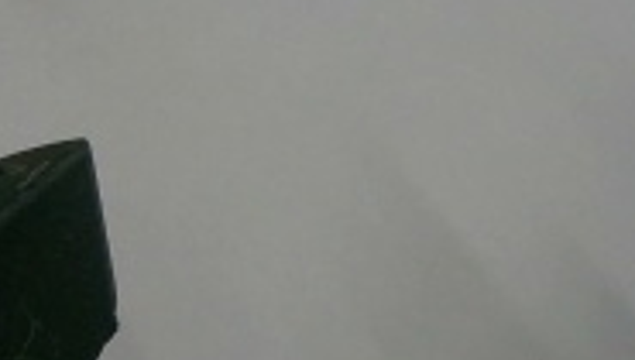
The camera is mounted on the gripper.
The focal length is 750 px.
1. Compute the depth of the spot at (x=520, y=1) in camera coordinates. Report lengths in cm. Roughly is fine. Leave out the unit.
18
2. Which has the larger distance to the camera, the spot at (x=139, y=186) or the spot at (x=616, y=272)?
spot at (x=139, y=186)
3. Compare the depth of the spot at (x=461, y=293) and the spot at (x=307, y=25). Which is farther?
spot at (x=307, y=25)
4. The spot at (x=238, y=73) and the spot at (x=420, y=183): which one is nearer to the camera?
spot at (x=420, y=183)
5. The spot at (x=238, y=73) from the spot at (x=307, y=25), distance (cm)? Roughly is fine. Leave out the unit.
2
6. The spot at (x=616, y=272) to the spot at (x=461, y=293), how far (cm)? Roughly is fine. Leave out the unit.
3
